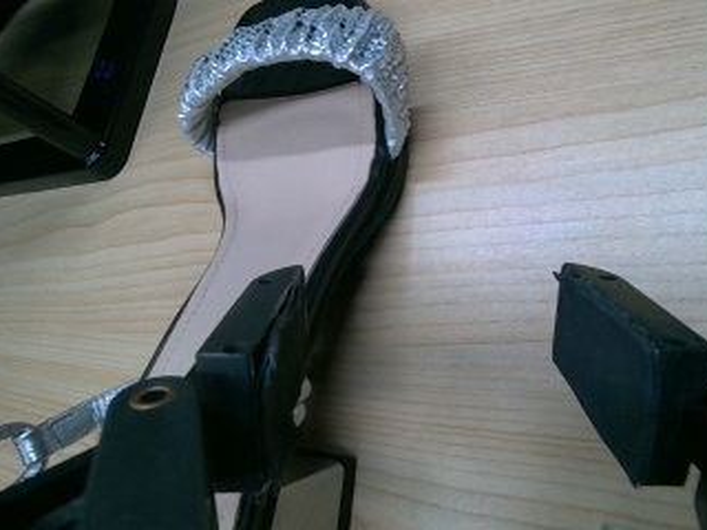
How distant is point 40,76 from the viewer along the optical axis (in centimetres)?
33.7

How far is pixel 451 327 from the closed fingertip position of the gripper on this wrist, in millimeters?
40

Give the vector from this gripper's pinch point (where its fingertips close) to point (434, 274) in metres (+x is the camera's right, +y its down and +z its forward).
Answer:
(0.009, -0.005, 0.045)

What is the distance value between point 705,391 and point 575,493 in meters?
0.067

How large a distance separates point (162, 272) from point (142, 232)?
0.029m

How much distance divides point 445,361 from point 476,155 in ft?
0.234

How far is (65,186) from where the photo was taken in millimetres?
281

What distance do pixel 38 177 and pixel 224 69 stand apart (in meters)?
0.168

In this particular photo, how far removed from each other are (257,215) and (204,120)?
0.176 feet

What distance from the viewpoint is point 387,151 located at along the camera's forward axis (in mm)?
166

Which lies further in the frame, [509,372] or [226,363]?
[509,372]

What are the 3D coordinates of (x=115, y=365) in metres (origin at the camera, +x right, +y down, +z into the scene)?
(-0.101, 0.043, 0.213)

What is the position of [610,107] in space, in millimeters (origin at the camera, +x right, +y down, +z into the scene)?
(82, -50, 146)

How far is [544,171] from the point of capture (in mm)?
150

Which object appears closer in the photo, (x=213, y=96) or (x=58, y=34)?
(x=213, y=96)

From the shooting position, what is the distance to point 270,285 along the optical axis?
95 millimetres

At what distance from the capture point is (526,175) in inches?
6.01

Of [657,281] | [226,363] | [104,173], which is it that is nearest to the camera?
[226,363]

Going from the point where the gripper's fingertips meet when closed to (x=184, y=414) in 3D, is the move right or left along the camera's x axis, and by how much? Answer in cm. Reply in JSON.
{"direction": "left", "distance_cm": 4.0}

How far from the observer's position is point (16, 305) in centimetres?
26.5

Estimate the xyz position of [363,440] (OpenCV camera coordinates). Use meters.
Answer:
(0.003, 0.055, 0.149)

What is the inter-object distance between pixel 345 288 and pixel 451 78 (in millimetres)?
89

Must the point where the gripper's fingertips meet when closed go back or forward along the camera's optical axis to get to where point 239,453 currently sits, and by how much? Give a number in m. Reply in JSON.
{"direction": "back", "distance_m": 0.039}

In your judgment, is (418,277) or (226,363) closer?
(226,363)

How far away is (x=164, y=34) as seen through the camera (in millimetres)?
285

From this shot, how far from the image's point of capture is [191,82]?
0.184 meters

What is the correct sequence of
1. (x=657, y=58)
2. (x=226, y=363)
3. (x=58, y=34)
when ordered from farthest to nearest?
(x=58, y=34) → (x=657, y=58) → (x=226, y=363)
